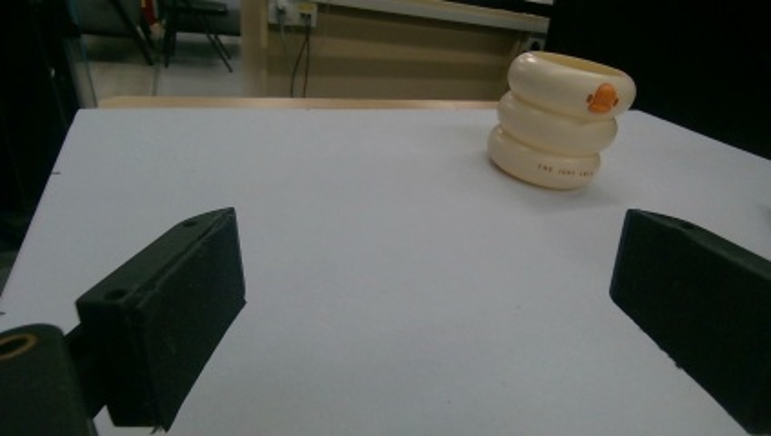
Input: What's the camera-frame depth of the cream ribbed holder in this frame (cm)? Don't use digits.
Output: Thirty centimetres
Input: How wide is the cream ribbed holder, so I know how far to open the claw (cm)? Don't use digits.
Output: Ten centimetres
